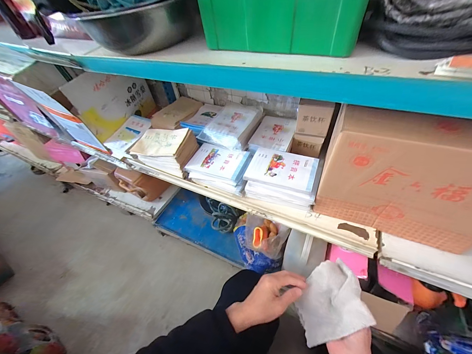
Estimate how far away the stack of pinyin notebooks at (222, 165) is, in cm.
68.5
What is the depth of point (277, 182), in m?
0.561
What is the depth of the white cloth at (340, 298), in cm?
38.4
